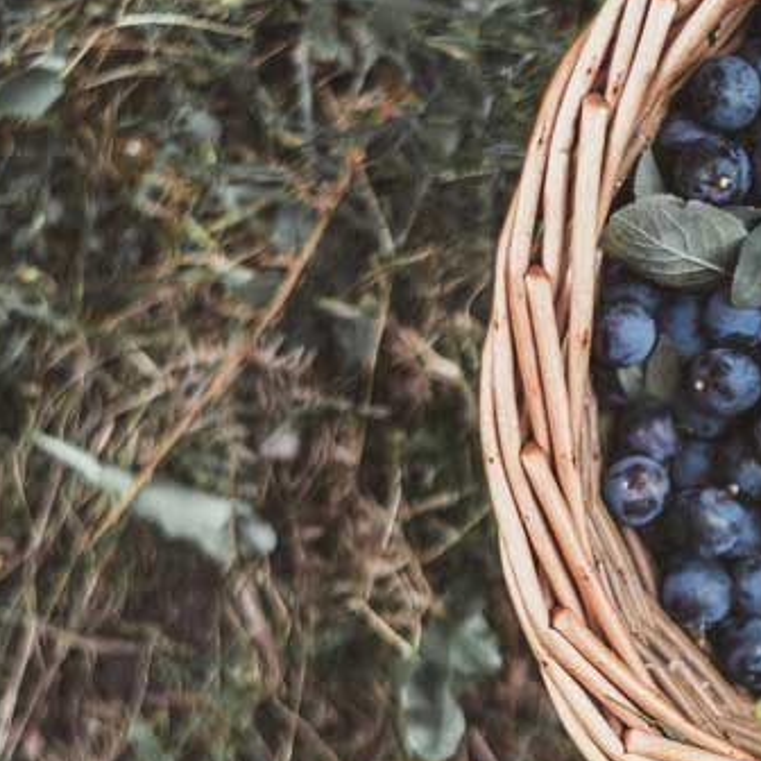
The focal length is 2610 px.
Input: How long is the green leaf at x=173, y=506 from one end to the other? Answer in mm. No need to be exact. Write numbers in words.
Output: Eighty millimetres
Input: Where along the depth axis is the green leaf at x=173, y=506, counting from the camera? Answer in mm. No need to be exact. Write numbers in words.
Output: Seven hundred ninety-one millimetres
